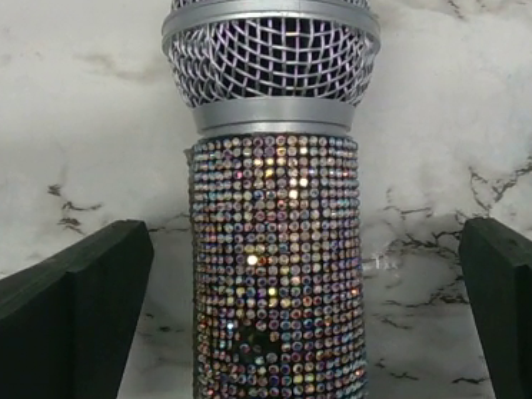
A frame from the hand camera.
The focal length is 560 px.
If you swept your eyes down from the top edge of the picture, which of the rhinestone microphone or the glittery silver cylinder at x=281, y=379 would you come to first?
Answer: The rhinestone microphone.
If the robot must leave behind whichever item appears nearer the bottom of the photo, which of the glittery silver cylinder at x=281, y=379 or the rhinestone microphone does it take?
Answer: The rhinestone microphone.
